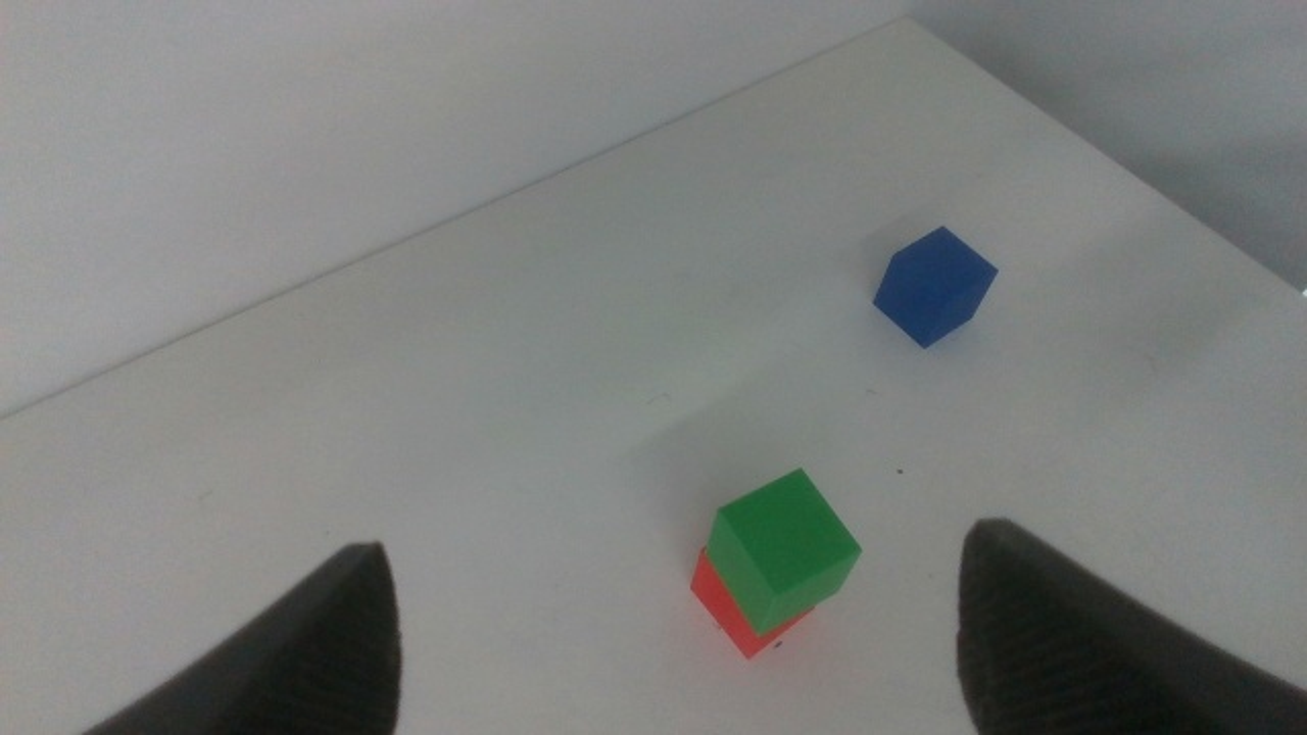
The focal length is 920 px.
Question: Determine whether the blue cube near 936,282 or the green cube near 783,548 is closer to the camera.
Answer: It's the green cube.

